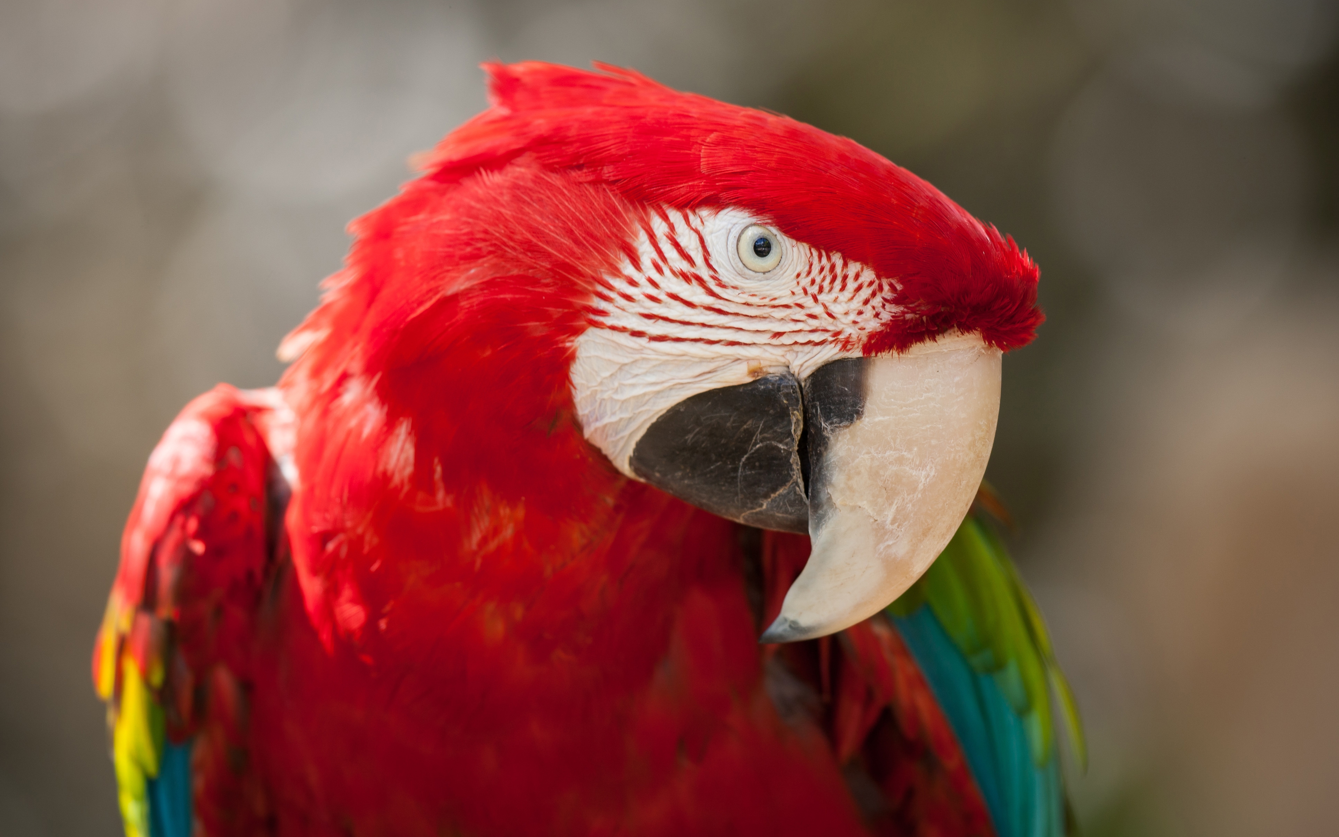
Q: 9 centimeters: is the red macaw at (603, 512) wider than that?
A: yes
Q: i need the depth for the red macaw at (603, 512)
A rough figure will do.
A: The camera is separated from the red macaw at (603, 512) by 30 centimeters.
